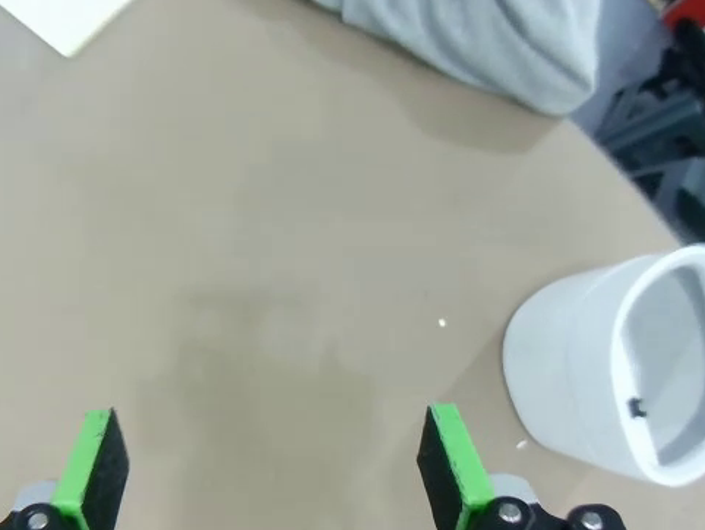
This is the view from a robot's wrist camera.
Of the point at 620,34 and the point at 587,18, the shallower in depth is the point at 587,18.
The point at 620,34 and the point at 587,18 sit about 160.3 cm from each other.
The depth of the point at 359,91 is 39.0 cm.
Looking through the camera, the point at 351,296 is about 36.8 cm away.
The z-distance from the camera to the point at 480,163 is 39.9 cm.
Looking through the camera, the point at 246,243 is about 36.0 cm away.
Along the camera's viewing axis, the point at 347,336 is 36.4 cm out.
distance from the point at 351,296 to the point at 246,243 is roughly 8.1 cm
